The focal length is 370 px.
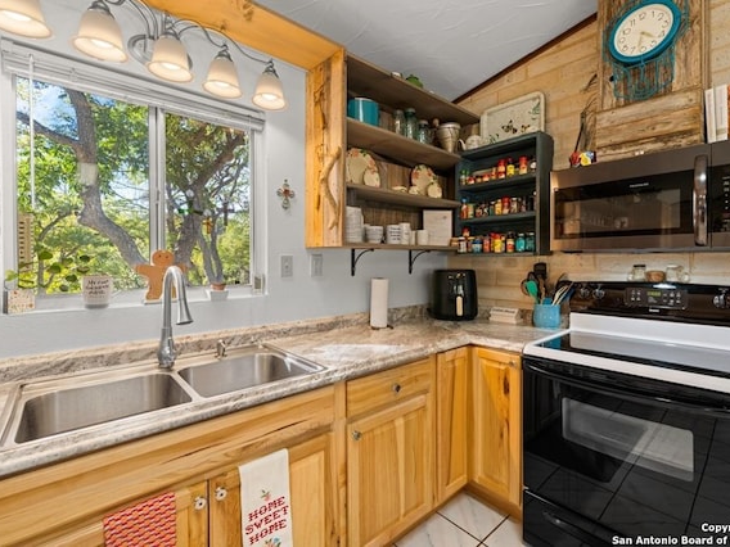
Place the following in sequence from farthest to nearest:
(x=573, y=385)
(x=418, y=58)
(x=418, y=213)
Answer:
(x=418, y=213)
(x=418, y=58)
(x=573, y=385)

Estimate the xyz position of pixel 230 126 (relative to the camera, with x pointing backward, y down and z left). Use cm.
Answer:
(-179, -70, 63)

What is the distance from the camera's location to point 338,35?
1862 mm

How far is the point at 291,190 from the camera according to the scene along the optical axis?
6.20 ft

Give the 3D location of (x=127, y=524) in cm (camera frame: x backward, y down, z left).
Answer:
(-94, 62, 58)

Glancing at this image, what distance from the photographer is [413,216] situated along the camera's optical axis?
97.6 inches

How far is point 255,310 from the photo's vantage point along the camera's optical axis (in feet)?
5.85

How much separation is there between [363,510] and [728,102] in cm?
220

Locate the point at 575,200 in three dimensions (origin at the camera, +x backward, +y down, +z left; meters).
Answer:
(-1.83, -0.36, -1.05)

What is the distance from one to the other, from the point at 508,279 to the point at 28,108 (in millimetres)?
2435

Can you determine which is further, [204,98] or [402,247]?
[402,247]

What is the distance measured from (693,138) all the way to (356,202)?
5.12 ft

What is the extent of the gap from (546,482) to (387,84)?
2046 mm

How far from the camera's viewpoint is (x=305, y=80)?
6.33ft

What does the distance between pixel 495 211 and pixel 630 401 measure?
1.29 meters

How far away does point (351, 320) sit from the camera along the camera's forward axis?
2.13m

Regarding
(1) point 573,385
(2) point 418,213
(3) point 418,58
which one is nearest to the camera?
(1) point 573,385

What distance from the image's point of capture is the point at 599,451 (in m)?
1.39

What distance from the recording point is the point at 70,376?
1.30 meters

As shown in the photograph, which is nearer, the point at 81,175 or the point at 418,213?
the point at 81,175

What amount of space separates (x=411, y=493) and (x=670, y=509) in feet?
3.06

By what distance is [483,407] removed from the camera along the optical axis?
1802 mm

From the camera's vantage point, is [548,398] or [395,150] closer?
[548,398]
